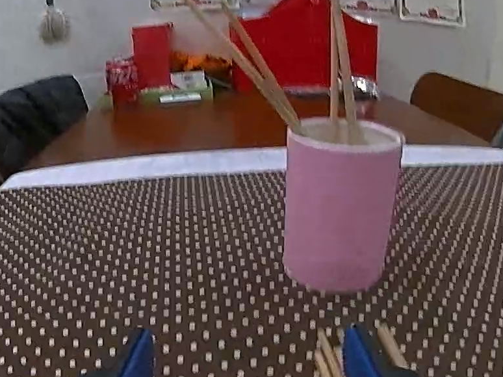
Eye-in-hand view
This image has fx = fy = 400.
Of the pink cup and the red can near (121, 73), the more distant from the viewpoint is the red can.
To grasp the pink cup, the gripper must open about 76 millimeters.
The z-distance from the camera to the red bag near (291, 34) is 974 millimeters.
